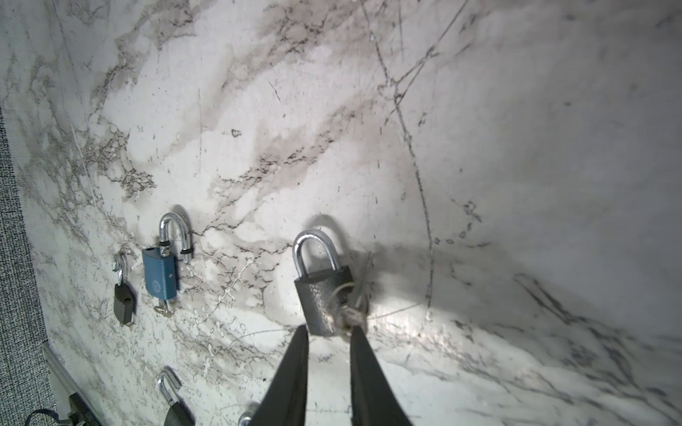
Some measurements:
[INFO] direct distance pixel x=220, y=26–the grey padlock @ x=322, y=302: 160 mm
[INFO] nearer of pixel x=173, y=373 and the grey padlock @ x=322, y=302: the grey padlock @ x=322, y=302
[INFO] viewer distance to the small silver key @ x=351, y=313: 109 mm
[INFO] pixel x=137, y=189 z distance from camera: 224 mm
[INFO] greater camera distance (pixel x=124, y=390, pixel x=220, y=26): pixel x=124, y=390
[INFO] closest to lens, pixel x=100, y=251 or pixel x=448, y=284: pixel x=448, y=284
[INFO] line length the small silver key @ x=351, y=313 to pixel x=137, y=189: 230 mm
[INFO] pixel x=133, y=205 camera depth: 232 mm
